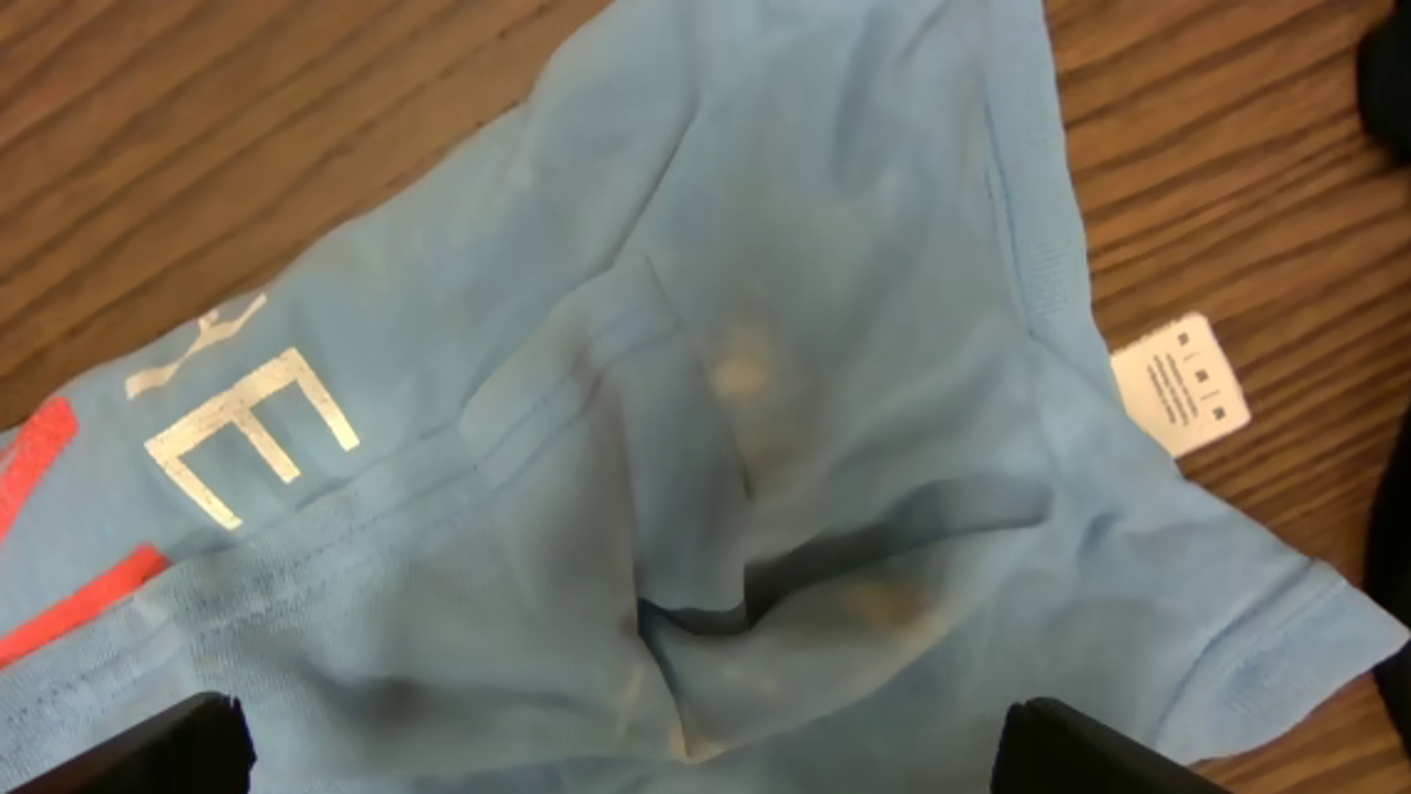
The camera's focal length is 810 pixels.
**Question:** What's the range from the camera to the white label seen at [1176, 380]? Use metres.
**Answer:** 0.169

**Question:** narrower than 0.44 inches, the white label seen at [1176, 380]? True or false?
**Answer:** False.

